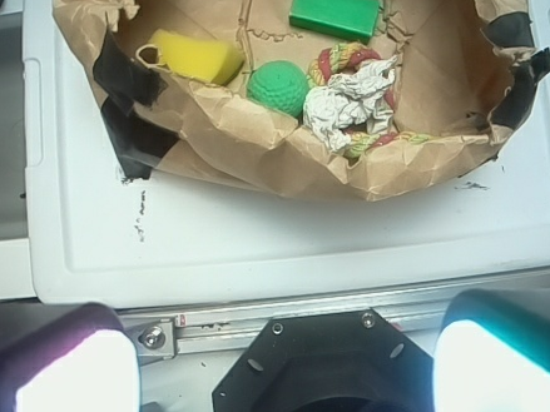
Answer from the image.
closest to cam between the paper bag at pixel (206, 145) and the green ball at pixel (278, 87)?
The paper bag, I think.

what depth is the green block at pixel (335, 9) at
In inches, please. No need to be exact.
11 in or so.

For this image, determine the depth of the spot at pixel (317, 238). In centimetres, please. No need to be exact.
29 cm or so.

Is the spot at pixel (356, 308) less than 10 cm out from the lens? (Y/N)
N

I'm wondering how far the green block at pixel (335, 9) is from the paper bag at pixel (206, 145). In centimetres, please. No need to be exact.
Straight line: 16 cm.

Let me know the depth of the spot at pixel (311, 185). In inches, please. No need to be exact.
Depth: 8 in.

